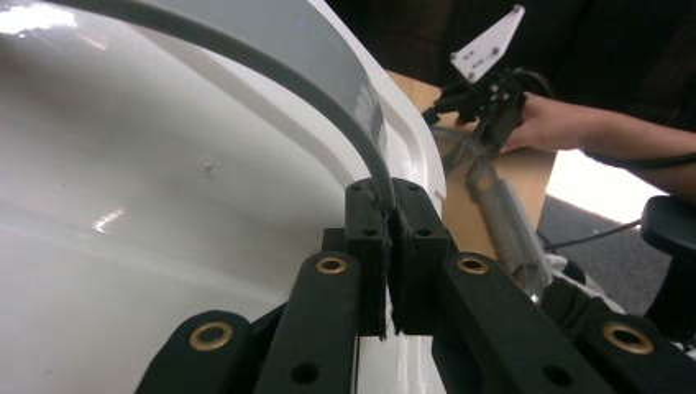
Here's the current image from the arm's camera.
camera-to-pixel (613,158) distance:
42.4 cm
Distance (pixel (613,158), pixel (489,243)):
20.7 cm
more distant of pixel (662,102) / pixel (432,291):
pixel (662,102)
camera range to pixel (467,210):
39.4 cm
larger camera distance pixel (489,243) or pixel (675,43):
pixel (675,43)
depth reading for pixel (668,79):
108.2 cm
